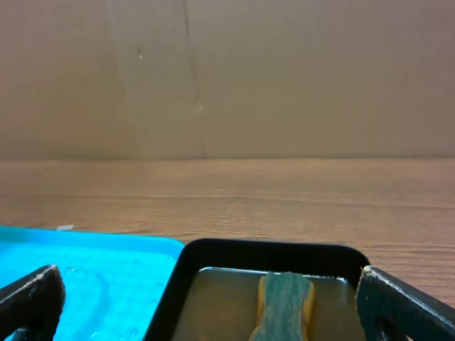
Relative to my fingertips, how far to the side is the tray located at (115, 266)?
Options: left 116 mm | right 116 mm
left 116 mm
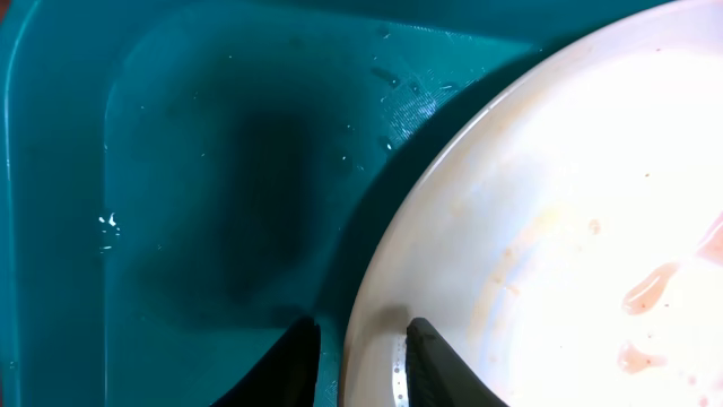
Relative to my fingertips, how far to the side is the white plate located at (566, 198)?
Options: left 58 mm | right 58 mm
right 58 mm
